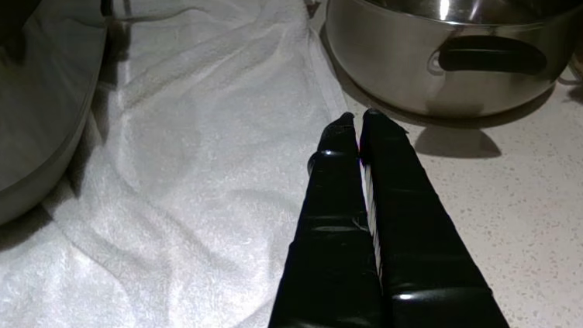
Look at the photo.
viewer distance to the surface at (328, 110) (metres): 0.460
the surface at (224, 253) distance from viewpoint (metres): 0.359
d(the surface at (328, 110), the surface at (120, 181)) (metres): 0.188
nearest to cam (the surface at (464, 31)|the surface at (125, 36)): surface at (464, 31)
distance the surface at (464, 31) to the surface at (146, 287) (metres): 0.289
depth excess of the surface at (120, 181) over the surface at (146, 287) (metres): 0.061
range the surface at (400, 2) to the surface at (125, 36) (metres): 0.295
